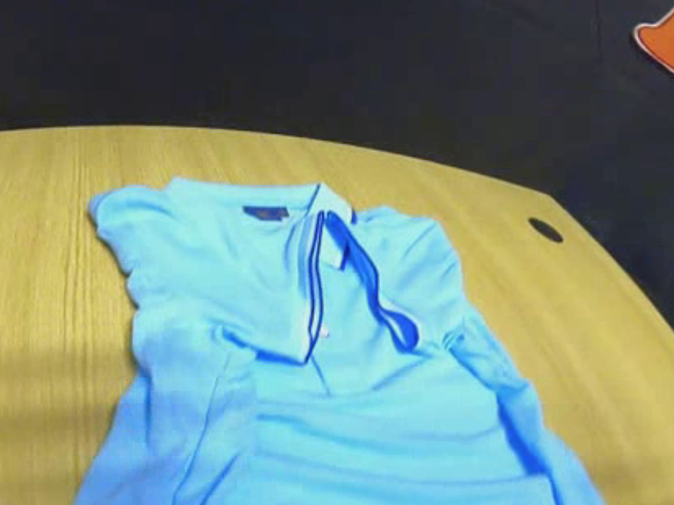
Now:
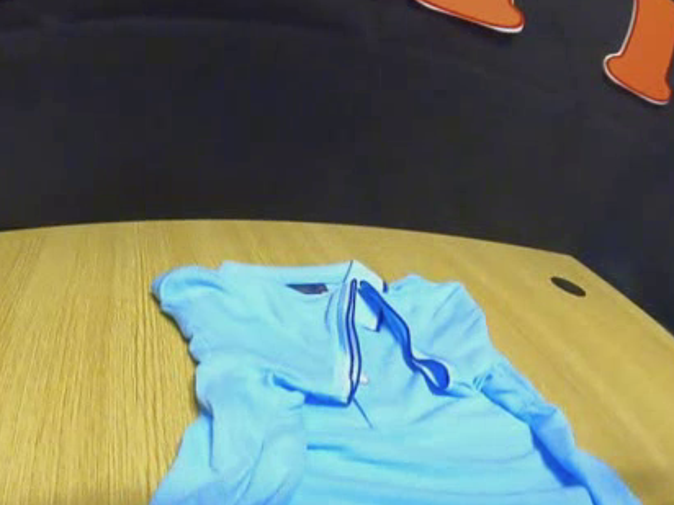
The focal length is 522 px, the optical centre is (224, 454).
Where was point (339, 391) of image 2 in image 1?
[295, 348]
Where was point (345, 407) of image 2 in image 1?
[301, 367]
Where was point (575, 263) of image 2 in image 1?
[554, 205]
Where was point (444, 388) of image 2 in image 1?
[410, 346]
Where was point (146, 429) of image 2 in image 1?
[74, 387]
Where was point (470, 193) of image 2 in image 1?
[455, 123]
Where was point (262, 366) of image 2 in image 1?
[210, 316]
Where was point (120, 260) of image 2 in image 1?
[54, 174]
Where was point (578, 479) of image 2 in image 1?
[542, 466]
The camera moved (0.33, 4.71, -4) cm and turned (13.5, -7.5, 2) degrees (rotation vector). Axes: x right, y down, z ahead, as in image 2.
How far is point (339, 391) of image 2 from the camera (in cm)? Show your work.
Match in image 1: (295, 348)
Lens distortion: too large to triangulate
Depth ≈ 33.7 cm
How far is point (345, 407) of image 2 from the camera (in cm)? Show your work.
Match in image 1: (301, 367)
Lens distortion: too large to triangulate
Depth ≈ 34.1 cm
